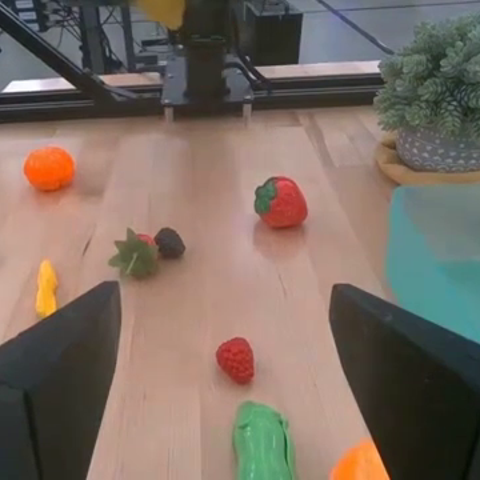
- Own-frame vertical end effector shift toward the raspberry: Down.
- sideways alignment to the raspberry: Right by 1.8 cm.
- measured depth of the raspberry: 26.7 cm.
